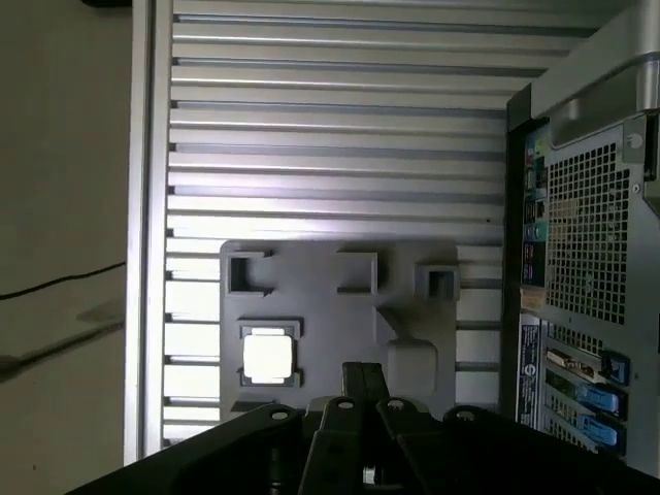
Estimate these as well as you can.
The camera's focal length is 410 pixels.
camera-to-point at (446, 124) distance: 38cm
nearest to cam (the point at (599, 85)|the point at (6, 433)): the point at (599, 85)
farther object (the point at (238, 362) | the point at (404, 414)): the point at (238, 362)
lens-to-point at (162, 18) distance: 38cm
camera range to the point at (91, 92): 121cm
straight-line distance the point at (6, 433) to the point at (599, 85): 165cm
